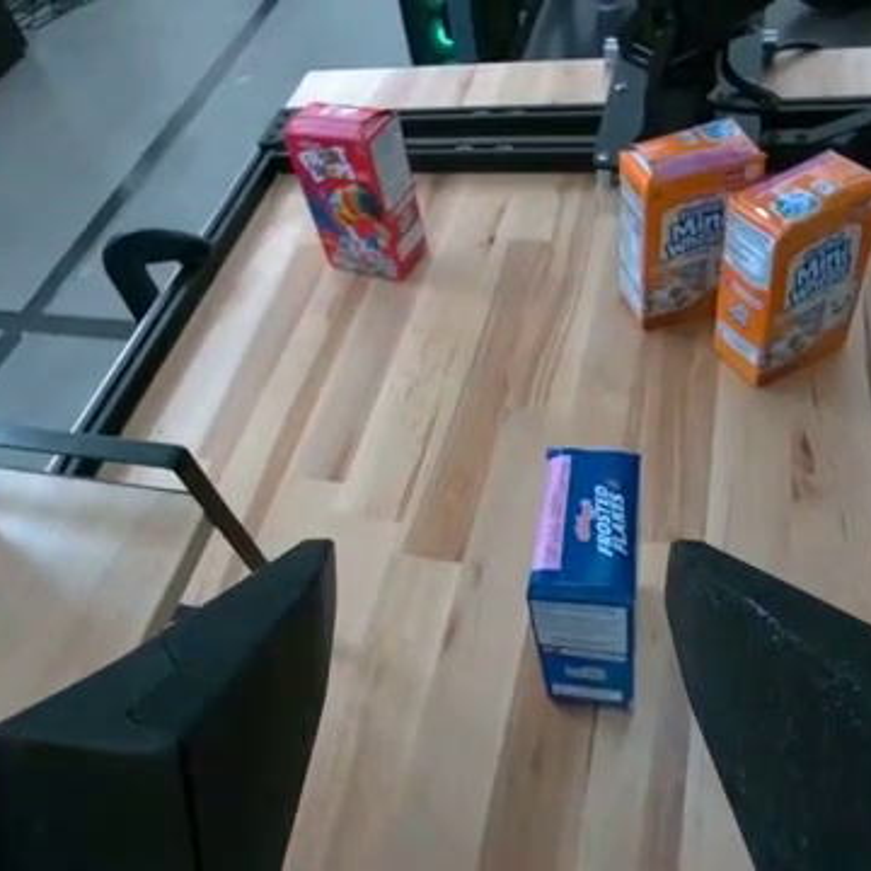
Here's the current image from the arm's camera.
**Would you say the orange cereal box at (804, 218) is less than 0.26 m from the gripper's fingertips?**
No

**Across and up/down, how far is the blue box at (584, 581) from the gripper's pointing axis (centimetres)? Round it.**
4 to the right, 10 down

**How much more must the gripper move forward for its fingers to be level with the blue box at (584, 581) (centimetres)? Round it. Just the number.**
17

